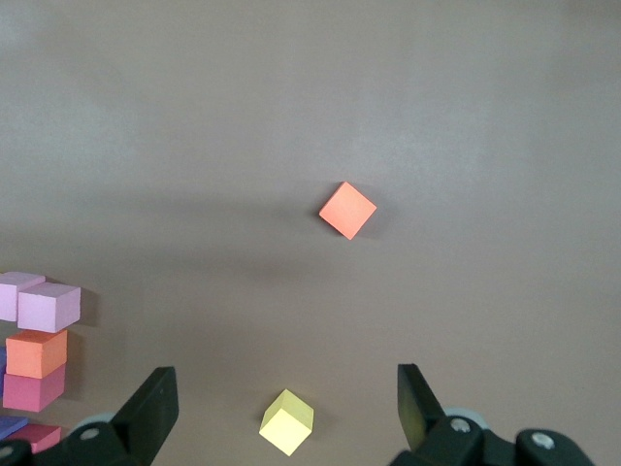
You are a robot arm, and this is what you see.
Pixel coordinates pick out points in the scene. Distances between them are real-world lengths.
Based on this photo, what's the distance between the point at (x=458, y=83) and the point at (x=244, y=273)?
=> 17.6 inches.
Is the point at (x=145, y=52) out past 50 inches from the camera? Write 1 for yes and 0 for no.
=> 0
From where this photo was taken, how far away is the point at (x=521, y=260)?
=> 23.5 inches.
